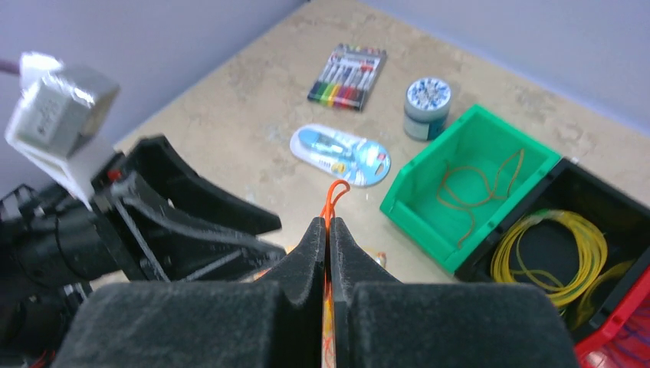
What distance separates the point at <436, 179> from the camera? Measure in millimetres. 465mm.
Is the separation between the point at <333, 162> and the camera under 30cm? No.
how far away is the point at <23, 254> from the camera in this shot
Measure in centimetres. I'd say 20.7cm.
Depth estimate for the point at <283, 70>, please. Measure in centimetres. I'd say 63.3cm.
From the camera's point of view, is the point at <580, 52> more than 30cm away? Yes.
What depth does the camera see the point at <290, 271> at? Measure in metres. The point at <290, 271> sits about 0.085m away.
